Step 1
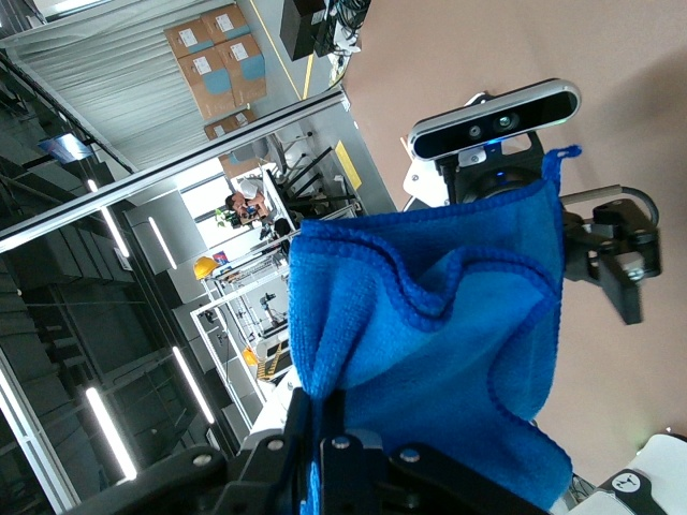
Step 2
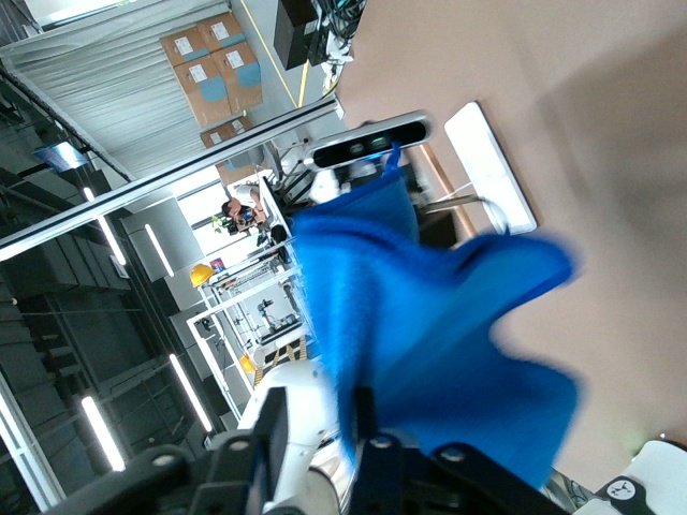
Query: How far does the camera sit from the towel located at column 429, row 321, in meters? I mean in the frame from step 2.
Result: 0.162 m
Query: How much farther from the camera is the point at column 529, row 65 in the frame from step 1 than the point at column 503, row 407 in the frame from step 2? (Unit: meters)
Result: 0.423 m
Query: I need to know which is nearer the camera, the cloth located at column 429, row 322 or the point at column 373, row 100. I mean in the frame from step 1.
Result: the cloth located at column 429, row 322
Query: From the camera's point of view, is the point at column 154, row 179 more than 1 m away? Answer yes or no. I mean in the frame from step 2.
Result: yes
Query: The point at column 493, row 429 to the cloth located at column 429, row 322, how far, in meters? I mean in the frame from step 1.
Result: 0.059 m
